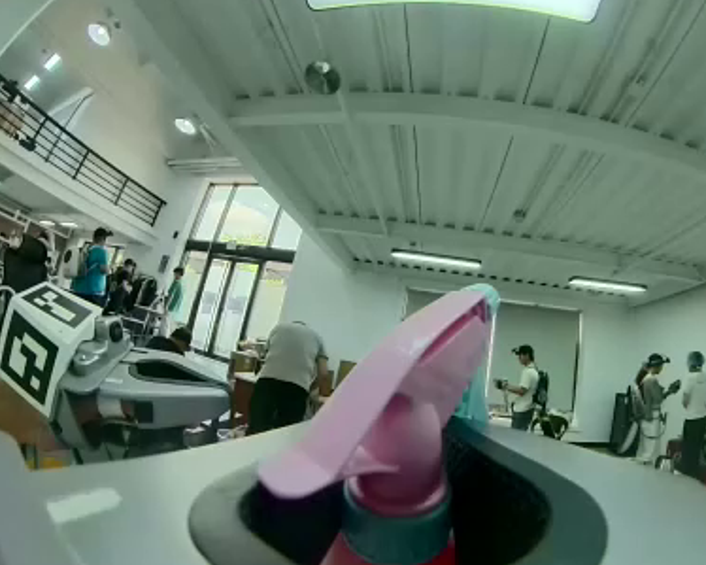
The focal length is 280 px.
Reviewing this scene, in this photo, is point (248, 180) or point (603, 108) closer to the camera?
point (603, 108)

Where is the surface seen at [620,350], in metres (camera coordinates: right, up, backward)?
(4.901, -1.295, -3.848)

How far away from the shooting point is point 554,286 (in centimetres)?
458.9

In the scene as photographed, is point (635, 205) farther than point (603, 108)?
Yes

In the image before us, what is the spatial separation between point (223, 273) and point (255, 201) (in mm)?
2015

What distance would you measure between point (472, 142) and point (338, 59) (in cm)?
115.3

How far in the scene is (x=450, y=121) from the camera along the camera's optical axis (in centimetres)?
158.7

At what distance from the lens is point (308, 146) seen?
2563 millimetres

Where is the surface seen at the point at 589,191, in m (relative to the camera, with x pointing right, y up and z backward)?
(2.117, 0.847, -1.991)

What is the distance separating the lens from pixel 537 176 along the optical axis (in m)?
2.080

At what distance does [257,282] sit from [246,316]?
82.4cm

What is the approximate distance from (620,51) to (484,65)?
0.781 m

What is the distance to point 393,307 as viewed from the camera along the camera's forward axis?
5.431 metres

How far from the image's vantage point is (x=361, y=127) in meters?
2.141

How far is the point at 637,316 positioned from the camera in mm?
3619

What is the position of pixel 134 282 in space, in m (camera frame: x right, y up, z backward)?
(-5.821, 0.006, -6.893)

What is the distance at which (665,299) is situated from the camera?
9.706 feet

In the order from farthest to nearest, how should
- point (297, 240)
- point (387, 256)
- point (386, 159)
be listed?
point (297, 240) > point (387, 256) > point (386, 159)

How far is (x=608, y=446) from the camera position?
3325 mm

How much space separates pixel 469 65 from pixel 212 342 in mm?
7195

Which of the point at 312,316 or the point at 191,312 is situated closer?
the point at 312,316

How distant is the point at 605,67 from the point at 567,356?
199.77 inches

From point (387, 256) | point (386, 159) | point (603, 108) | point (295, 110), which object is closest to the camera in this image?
point (603, 108)
